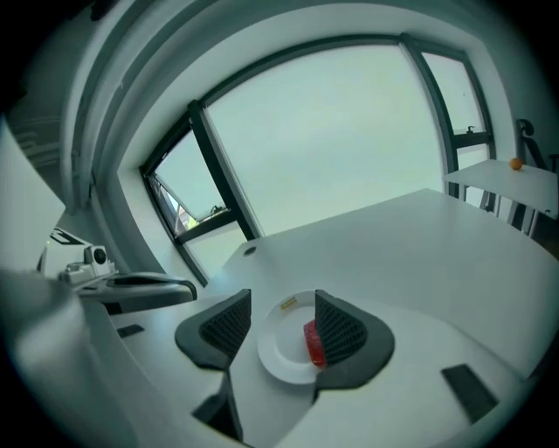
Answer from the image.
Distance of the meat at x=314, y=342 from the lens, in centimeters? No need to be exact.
14 cm
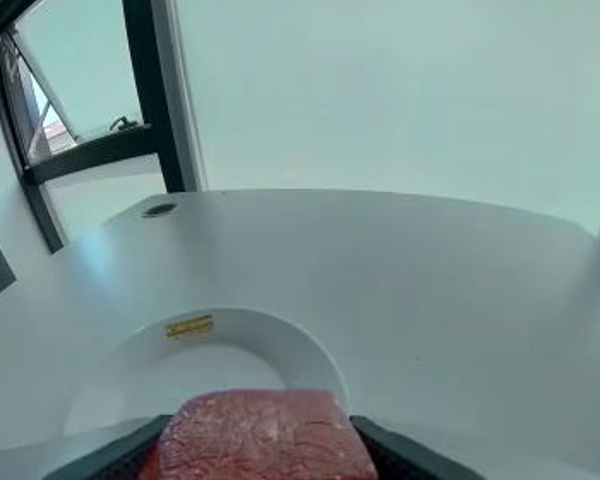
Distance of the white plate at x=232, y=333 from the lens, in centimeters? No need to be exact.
16 cm
